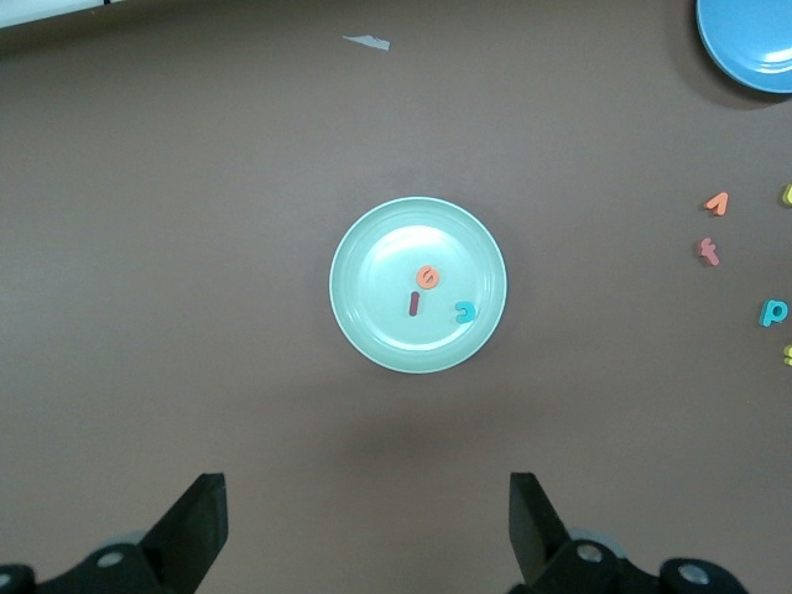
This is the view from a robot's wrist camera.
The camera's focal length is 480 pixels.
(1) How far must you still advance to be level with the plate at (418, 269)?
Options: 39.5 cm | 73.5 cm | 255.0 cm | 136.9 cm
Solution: 39.5 cm
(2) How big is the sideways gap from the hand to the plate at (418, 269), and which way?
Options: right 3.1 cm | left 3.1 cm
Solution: right 3.1 cm
